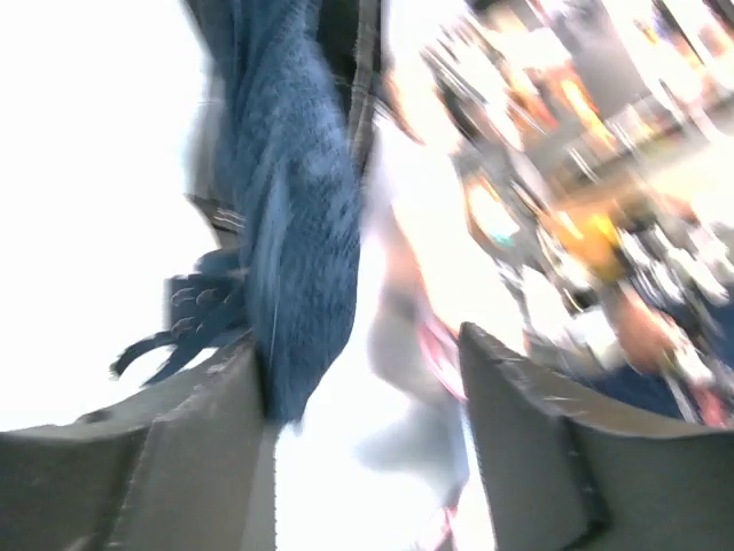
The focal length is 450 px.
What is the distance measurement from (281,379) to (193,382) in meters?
0.035

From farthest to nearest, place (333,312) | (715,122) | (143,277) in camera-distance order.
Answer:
(715,122)
(143,277)
(333,312)

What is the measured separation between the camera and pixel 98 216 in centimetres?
41.8

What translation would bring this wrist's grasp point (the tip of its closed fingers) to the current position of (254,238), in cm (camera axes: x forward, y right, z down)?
(-2.9, -2.9, -2.8)

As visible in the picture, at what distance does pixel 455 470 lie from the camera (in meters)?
0.637

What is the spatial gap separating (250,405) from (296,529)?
382 millimetres

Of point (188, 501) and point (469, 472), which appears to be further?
point (469, 472)

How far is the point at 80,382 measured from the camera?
353 mm

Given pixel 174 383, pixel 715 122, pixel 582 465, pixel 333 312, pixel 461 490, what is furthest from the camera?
pixel 715 122

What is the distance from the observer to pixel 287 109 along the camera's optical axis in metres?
0.117

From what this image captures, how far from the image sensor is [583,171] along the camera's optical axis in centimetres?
365.7

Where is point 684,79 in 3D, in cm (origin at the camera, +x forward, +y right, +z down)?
(350.0, 247.9, -153.3)

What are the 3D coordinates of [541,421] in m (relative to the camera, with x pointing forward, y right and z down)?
(0.079, 0.031, 0.026)

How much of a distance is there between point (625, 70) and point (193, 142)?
2.477 ft

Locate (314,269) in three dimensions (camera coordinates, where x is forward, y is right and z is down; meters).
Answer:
(0.119, -0.014, -0.002)

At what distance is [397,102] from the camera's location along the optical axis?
3.046ft

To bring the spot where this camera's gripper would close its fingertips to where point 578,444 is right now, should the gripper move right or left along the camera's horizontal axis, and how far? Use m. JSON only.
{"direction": "right", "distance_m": 0.032}

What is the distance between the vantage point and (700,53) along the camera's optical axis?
3.418 meters

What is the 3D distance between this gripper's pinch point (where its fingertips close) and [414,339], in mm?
553

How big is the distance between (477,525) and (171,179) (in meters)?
0.576

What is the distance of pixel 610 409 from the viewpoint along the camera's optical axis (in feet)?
0.255

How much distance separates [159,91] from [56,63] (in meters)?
0.106

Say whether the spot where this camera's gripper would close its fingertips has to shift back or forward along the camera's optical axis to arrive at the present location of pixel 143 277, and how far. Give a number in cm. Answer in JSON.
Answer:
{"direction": "forward", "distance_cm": 27.6}

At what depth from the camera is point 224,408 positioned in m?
0.098

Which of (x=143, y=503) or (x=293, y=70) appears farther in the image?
(x=293, y=70)

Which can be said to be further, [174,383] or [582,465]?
[174,383]

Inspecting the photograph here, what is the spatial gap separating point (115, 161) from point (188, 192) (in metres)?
0.075
